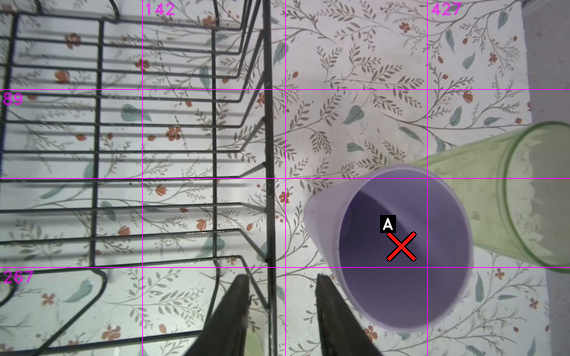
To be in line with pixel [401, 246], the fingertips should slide 10.0 cm to the right.
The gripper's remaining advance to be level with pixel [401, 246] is 5.9 cm.
